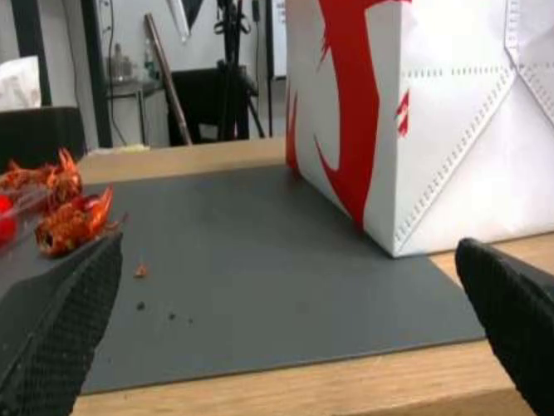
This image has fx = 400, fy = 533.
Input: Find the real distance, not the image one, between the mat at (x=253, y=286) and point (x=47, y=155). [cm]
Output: 56.9 centimetres.
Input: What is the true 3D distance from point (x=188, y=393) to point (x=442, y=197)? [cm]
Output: 20.4 centimetres.
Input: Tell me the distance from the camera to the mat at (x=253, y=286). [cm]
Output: 26.6 centimetres.
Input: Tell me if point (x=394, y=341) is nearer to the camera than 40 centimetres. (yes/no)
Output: Yes.
